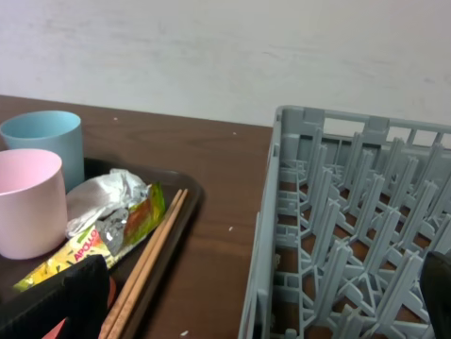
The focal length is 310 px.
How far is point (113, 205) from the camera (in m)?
0.32
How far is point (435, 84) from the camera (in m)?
0.56
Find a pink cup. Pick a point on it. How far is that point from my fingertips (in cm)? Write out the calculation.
Where the fingertips would meet: pixel (265, 280), depth ≈ 9.5 cm
Pink cup: pixel (1, 211), depth ≈ 23.7 cm
Ahead = object depth - fingertip depth = 23.7 - 9.5 = 14.2 cm
Right of the fingertips ≈ -20.7 cm
Down from the fingertips ≈ -0.1 cm
Straight-line distance = √(ahead² + right² + down²) = √(14.2² + (-20.7)² + (-0.1)²) = 25.1 cm
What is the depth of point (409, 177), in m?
0.38
